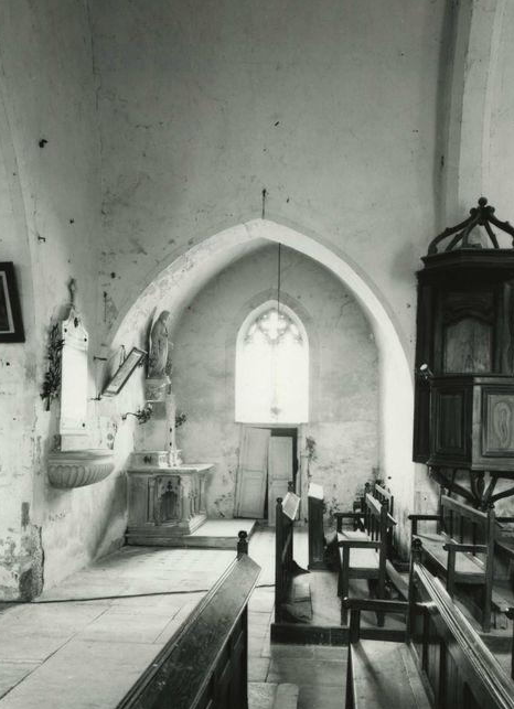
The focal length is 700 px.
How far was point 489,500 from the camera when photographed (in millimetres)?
6888

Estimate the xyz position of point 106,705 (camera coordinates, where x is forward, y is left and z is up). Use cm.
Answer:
(398, 85, -199)

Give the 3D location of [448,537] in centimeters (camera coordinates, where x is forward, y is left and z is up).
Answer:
(692, -188, -180)

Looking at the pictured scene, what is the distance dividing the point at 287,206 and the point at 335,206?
1.83 feet

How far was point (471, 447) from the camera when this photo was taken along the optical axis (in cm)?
639

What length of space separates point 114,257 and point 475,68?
14.8 feet

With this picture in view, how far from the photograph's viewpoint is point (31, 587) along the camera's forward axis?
627 centimetres

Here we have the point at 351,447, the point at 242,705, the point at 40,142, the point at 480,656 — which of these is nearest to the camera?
the point at 480,656

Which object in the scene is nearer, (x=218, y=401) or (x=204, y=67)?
(x=204, y=67)

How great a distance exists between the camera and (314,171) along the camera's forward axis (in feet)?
26.4

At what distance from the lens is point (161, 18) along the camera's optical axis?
790 centimetres

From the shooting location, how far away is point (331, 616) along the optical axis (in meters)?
5.83

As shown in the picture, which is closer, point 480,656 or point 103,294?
point 480,656

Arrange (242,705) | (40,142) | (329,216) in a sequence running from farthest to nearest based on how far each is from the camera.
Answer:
(329,216) > (40,142) > (242,705)

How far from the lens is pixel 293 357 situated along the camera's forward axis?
11.7 metres

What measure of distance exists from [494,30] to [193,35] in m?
3.28

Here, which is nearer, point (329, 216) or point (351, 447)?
point (329, 216)

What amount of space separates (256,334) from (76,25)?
560 centimetres

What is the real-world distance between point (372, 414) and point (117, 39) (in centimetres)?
645

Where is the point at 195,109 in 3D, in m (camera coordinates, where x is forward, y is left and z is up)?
(8.14, 0.71, 2.86)

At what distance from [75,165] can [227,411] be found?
5.05 m

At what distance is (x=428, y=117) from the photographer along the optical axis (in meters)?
7.88

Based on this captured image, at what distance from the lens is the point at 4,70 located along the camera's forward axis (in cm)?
596
